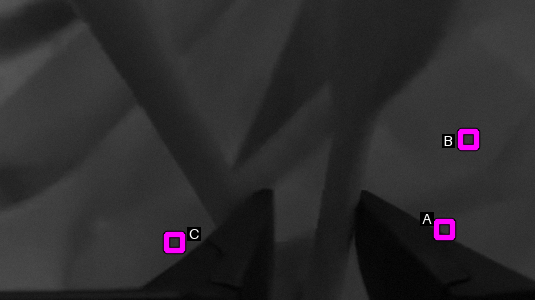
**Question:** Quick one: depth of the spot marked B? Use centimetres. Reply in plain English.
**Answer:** The spot marked B lies at roughly 15.2cm from the camera.

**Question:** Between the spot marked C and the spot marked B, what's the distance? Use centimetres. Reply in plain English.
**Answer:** The Euclidean distance from the spot marked C to the spot marked B measures 11.8cm.

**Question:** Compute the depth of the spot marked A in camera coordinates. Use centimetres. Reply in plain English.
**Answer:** The distance from the camera to the spot marked A is 14.9cm.

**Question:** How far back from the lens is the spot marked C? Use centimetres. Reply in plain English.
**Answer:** Seen from the camera, the spot marked C lies at a depth of 11.1cm.

